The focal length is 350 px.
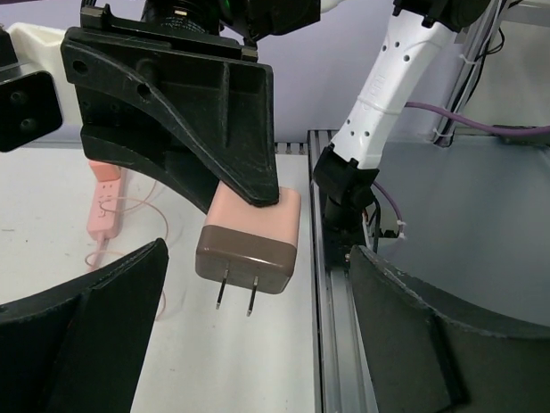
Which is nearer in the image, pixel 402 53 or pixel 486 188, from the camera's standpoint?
pixel 402 53

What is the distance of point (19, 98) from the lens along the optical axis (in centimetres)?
18.6

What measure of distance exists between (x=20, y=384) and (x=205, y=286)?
1.560 ft

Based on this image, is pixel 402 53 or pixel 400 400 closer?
pixel 400 400

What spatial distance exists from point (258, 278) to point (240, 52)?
0.123 meters

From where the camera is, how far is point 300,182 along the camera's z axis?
27.58 inches

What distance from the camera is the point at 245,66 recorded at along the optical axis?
180 millimetres

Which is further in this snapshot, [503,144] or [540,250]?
[503,144]

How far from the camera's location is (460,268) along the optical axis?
1.814ft

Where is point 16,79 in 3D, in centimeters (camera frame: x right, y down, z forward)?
(-13.5, -6.6, 18.0)

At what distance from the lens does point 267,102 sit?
182 millimetres

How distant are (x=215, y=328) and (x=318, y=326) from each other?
0.145 m

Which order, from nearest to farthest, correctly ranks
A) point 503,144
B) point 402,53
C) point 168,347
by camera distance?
point 402,53, point 168,347, point 503,144

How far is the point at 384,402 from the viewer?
102 mm

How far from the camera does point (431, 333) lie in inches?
2.85

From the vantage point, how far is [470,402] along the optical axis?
0.205 ft

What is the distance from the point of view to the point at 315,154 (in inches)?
29.92

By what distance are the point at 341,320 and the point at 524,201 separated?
1.489 feet

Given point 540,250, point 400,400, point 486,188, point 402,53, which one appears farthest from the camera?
point 486,188

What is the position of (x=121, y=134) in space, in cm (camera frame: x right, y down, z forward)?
(-8.9, -4.2, 20.0)

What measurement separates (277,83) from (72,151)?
47.8 centimetres

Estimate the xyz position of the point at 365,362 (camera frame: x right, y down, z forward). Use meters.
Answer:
(0.118, 0.203, 0.450)
